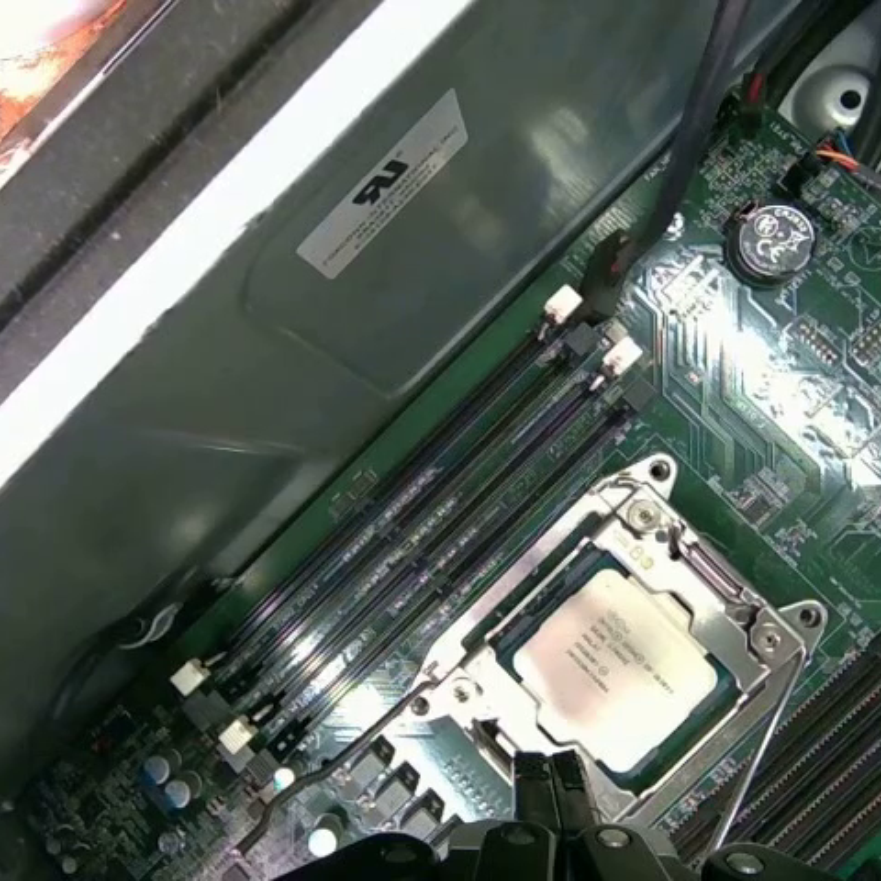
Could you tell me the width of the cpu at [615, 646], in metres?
To fit around the cpu at [615, 646], the fingers should spread 0.044 m.
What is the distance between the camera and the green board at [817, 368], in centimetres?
From the lens, the green board at [817, 368] is about 19.9 cm away.
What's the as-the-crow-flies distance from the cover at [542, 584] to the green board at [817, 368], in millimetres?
Measured in 3D, the distance from the cover at [542, 584] to the green board at [817, 368] is 96 mm.
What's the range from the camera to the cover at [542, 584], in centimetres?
From the viewpoint of this photo, the cover at [542, 584] is 19.5 cm away.
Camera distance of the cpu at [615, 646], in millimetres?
The camera sees the cpu at [615, 646] at a depth of 192 mm.
